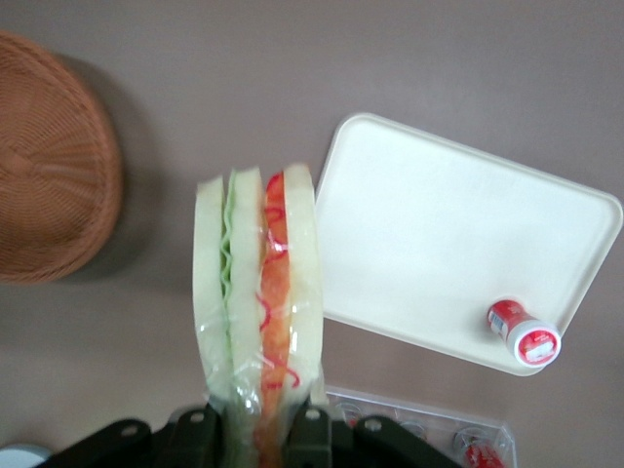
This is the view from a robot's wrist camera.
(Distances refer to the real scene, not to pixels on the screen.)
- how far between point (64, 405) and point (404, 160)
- Approximately 62 centimeters.
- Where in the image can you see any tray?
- (439, 234)
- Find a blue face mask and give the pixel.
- I don't see any blue face mask in this image.
